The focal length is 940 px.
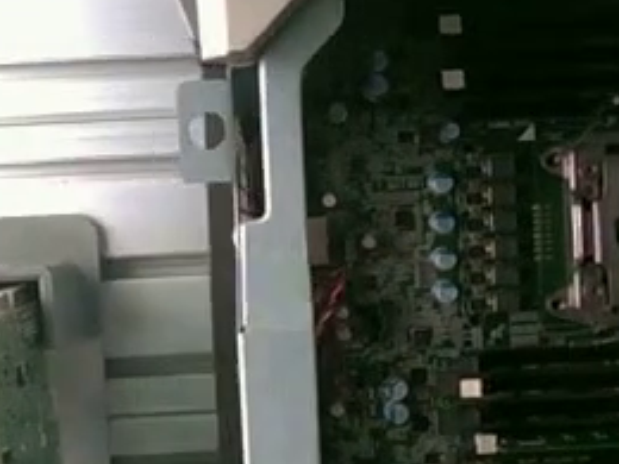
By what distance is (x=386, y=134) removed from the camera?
360 millimetres

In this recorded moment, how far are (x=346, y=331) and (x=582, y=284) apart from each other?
0.093 metres

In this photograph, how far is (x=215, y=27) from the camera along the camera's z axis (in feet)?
0.716

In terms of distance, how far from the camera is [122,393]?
37.5 cm

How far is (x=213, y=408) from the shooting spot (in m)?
0.377

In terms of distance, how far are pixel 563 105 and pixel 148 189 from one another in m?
0.165

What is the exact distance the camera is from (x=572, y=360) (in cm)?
35.9

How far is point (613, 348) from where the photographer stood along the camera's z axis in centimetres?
36.0

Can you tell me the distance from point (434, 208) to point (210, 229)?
0.283ft

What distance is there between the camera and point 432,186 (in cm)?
35.7

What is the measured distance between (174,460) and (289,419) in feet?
0.595

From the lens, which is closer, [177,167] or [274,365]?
[274,365]

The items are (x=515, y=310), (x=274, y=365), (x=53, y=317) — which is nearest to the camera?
(x=274, y=365)

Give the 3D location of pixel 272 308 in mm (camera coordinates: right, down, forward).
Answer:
(-8, 18, 214)

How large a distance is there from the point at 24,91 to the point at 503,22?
0.189 meters

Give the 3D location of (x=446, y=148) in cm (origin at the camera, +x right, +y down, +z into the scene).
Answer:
(5.2, -3.2, 36.1)

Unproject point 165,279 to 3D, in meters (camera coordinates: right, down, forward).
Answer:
(-0.058, 0.019, 0.377)

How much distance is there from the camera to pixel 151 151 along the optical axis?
0.377 meters

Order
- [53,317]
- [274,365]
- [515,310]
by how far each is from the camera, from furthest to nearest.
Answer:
[515,310], [53,317], [274,365]

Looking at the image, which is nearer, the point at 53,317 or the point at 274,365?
the point at 274,365

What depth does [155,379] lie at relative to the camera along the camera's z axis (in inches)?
14.80

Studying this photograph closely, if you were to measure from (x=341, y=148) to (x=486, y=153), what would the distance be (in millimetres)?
56

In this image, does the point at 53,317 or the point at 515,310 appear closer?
the point at 53,317
